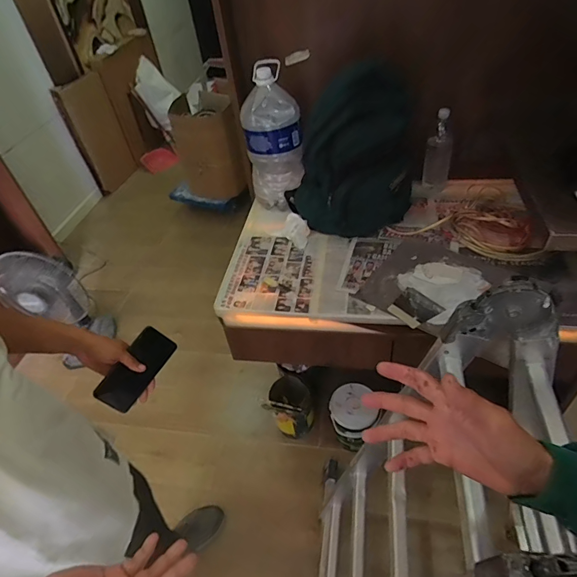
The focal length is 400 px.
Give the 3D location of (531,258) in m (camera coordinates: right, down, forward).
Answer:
(0.631, -0.077, 1.046)

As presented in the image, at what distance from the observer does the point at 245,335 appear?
1.091 m

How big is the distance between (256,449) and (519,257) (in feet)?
3.892

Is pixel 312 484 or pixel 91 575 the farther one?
pixel 312 484

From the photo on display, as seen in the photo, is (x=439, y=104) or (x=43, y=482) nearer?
(x=43, y=482)

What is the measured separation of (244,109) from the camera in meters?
1.145

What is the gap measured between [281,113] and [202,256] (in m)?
1.514

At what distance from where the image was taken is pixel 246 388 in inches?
74.36

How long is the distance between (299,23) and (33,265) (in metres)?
1.391

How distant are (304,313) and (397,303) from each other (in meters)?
0.227

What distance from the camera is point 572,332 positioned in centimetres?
92.3

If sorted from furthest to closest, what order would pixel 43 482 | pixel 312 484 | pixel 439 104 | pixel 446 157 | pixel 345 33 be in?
pixel 312 484
pixel 446 157
pixel 439 104
pixel 345 33
pixel 43 482

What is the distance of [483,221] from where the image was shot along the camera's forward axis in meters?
1.131

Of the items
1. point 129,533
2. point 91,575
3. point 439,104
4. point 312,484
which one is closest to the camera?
point 91,575

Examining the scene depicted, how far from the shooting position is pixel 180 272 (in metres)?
2.411

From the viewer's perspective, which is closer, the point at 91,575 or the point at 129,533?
the point at 91,575

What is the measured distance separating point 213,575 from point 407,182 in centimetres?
134.5

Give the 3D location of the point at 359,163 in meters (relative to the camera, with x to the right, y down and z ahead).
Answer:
(0.203, -0.356, 1.146)

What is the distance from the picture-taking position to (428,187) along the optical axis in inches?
52.95

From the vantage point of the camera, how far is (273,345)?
1112mm

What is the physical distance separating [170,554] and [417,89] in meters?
1.139

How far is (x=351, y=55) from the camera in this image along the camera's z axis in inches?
41.76

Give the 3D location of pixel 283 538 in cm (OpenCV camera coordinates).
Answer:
(-1.8, 84.7, 136.3)
